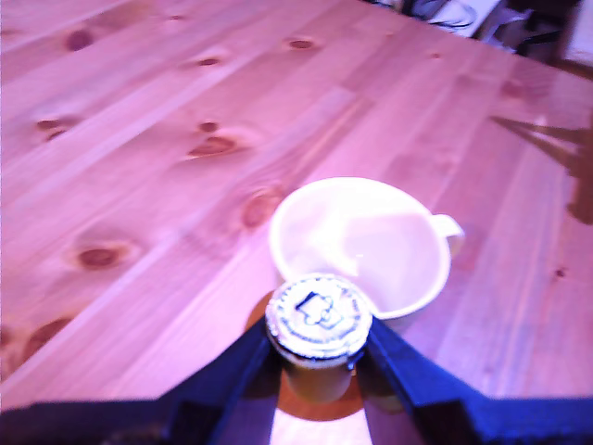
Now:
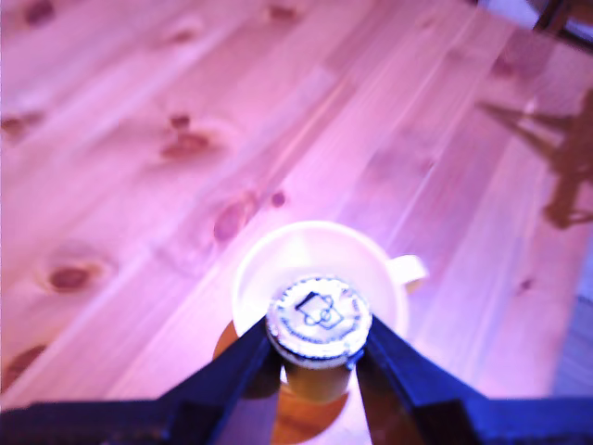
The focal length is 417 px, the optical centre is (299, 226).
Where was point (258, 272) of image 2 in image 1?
[295, 226]
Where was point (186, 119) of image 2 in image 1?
[214, 124]
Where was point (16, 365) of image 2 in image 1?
[39, 335]
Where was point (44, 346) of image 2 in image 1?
[69, 318]
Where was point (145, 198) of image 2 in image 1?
[174, 189]
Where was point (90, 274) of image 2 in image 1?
[118, 254]
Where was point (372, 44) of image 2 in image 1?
[385, 69]
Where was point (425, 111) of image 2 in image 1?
[441, 123]
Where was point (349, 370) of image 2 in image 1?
on the gripper
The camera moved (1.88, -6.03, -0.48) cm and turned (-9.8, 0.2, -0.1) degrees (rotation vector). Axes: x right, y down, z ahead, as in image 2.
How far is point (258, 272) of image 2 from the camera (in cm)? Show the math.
Same point in image 1: (295, 226)
Lens distortion: small
With the camera's turn undone = (295, 226) rotated by (9.8, -0.2, 0.1) degrees = (294, 154)
Shift in y = 154 - 272 = -118 px
Pixels from centre = 154 - 226 = -72 px
Depth = (focal length × move down - pixels from centre × move ahead) / shift = (417 × (-6.03) - (-72) × (-0.48)) / (-118) = (-2514.51 - 34.56) / (-118) = -2549.07 / (-118) = 21.6 cm
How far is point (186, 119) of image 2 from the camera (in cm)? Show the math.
Same point in image 1: (214, 124)
Lens distortion: small
With the camera's turn undone = (214, 124) rotated by (9.8, -0.2, 0.1) degrees = (208, 44)
Shift in y = 44 - 119 = -75 px
Pixels from centre = 44 - 226 = -182 px
Depth = (focal length × move down - pixels from centre × move ahead) / shift = (417 × (-6.03) - (-182) × (-0.48)) / (-75) = (-2514.51 - 87.36) / (-75) = -2601.87 / (-75) = 34.7 cm
